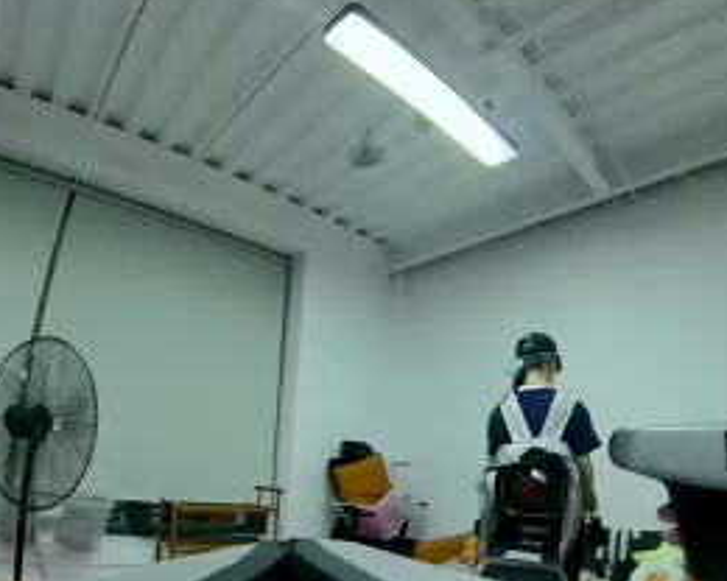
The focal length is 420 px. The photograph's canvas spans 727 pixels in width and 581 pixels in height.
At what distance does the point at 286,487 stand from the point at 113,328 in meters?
1.618

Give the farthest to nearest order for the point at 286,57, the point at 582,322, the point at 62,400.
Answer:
the point at 582,322 > the point at 286,57 > the point at 62,400

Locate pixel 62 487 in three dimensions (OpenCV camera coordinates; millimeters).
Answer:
(-1307, 865, 1441)

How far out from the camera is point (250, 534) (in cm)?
259.7

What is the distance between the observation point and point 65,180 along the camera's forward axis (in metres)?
2.335

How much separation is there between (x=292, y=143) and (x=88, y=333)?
180.0cm

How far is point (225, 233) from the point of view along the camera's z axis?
3.155 meters

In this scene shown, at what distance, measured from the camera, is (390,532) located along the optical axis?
2.598 m

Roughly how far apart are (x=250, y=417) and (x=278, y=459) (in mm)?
383

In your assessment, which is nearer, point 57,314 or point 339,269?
point 57,314

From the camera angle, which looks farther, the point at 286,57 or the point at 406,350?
the point at 406,350

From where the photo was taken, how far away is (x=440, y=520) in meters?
2.893

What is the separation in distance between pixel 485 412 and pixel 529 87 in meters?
2.137

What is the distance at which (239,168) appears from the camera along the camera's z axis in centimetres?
294.8

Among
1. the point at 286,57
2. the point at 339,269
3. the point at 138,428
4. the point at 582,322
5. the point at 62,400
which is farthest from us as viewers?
the point at 339,269

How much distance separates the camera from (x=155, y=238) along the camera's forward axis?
274.7cm

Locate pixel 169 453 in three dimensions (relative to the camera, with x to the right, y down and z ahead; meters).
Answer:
(-1.239, 1.058, 2.403)

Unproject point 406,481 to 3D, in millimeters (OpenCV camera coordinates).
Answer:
(373, 1491, 3130)

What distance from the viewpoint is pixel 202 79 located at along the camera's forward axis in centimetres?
215.5

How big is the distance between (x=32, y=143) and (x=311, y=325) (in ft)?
7.596

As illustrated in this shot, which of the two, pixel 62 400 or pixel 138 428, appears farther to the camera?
pixel 138 428

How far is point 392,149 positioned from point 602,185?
4.547ft

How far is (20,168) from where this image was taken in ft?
6.982
